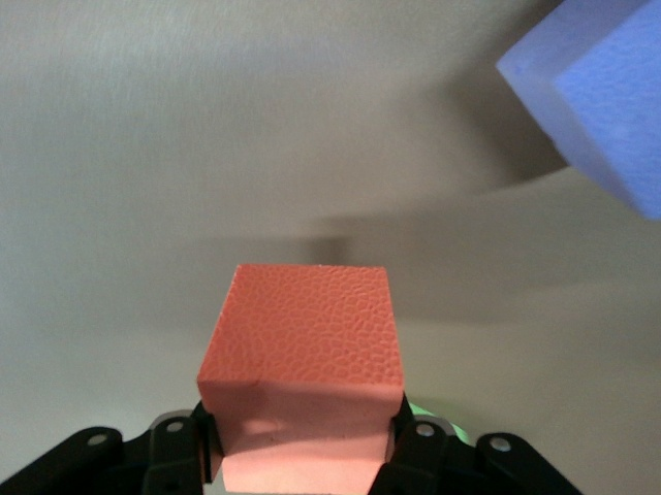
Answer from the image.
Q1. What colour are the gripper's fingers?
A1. Black.

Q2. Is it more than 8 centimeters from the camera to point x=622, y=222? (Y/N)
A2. Y

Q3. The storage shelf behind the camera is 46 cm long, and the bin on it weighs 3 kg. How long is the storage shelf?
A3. The storage shelf is 46 cm long.

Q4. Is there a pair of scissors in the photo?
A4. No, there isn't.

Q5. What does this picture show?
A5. A black gripper holds a textured orange-red block above a plain greyish surface, with a blue block in the upper right corner and a bit of something green behind the gripper.

